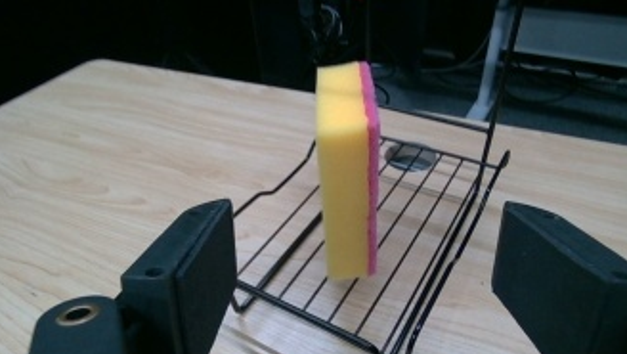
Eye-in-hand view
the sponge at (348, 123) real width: 2.8 centimeters.
